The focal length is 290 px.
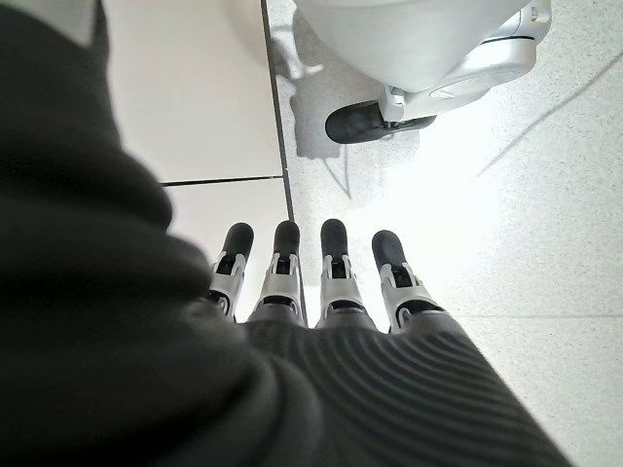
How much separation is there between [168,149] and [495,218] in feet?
1.688

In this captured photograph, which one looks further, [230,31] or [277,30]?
[277,30]

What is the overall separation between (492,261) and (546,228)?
95 millimetres

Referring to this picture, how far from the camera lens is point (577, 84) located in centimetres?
42.3

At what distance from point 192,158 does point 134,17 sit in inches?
4.34

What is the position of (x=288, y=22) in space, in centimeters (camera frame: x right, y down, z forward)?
(0.6, -37.8, 51.7)

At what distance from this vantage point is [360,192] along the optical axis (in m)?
0.530

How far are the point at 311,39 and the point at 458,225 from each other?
416 mm

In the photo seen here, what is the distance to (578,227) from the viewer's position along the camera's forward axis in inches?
17.76

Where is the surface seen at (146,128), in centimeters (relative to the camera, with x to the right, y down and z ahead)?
(-10.6, -8.1, 22.2)

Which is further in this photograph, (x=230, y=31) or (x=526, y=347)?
(x=526, y=347)

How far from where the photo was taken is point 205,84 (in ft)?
0.984

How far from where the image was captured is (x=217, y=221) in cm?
30.0

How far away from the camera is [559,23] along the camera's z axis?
0.416 metres

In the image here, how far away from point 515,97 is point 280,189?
39.6 centimetres

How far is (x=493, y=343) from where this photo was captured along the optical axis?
50.7 cm

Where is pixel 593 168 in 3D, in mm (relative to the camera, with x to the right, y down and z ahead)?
(475, -100, 433)

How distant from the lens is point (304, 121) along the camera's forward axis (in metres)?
0.536

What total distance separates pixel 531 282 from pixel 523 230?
3.59 inches

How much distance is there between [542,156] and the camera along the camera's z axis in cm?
45.2
